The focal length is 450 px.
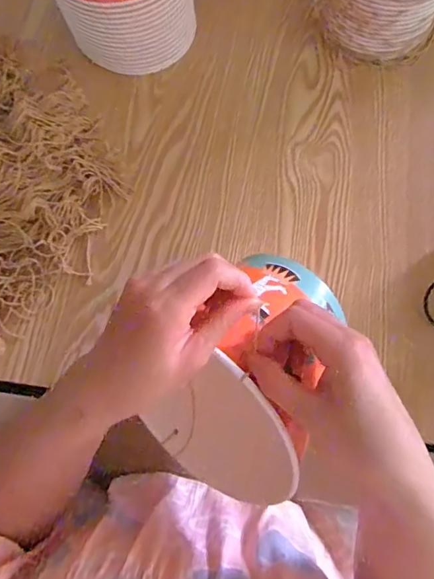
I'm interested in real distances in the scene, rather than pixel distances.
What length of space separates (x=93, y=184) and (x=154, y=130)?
0.102m

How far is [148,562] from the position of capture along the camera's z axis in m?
0.349

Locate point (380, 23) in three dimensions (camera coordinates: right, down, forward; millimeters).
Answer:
(195, -319, 479)

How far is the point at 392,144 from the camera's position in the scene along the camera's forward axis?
52.2 cm

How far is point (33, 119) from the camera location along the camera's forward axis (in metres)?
0.483

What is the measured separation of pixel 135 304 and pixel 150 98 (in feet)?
1.193

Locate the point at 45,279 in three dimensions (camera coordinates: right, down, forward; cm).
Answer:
(-18.5, -1.6, 50.6)

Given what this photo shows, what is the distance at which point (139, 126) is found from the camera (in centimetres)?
52.9

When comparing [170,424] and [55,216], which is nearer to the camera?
[170,424]

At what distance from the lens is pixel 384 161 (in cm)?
51.7

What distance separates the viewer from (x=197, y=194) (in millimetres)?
519

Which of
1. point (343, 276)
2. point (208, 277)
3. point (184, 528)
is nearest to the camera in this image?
point (208, 277)

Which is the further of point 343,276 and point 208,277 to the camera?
point 343,276

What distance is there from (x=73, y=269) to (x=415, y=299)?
37.5 centimetres

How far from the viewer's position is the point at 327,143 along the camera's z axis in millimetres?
524

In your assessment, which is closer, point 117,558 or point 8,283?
point 117,558

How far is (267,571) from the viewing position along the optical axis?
35.7 centimetres

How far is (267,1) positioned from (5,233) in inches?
17.83

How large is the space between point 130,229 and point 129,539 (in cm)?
29.0

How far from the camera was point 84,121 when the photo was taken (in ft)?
1.742

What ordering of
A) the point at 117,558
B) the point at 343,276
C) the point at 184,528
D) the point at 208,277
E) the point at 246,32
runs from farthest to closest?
1. the point at 246,32
2. the point at 343,276
3. the point at 184,528
4. the point at 117,558
5. the point at 208,277

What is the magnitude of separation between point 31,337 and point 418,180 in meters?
0.475

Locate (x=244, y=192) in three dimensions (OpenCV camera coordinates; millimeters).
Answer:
(33, -118, 518)
